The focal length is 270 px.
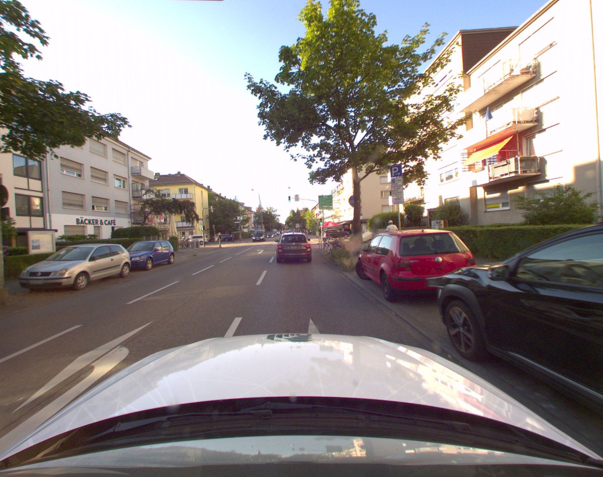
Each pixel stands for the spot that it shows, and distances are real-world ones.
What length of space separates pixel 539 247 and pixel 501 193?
20.6 metres

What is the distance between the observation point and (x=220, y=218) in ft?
190

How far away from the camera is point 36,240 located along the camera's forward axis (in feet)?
40.8

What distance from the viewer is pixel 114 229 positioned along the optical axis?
2844 centimetres

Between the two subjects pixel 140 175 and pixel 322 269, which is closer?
pixel 322 269

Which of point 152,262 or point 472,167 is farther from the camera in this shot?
point 472,167

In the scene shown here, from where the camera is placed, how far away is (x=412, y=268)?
5.31m

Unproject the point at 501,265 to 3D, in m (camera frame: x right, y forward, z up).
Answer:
(1.91, 2.77, -0.25)

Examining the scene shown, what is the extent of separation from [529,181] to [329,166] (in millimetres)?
13033

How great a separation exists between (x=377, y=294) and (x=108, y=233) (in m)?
30.1

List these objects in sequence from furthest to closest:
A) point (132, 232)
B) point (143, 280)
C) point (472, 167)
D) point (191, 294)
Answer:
point (132, 232) → point (472, 167) → point (143, 280) → point (191, 294)

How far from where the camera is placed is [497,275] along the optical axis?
2722 millimetres

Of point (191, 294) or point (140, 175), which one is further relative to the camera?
point (140, 175)

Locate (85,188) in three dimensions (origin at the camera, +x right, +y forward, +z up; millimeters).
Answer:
(-20011, 24053, 4505)

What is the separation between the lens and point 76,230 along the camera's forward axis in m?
23.2

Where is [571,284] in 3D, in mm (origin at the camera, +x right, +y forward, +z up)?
(1926, 2107, -324)

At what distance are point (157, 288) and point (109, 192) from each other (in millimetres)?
25863

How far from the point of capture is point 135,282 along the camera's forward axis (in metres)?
9.45

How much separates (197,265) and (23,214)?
48.6 feet

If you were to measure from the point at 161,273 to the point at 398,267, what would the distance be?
1049 cm

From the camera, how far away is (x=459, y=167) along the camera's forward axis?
22446 millimetres

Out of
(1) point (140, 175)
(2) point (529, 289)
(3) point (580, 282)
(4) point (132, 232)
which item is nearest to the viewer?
(3) point (580, 282)

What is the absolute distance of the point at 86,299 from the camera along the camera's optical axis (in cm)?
713
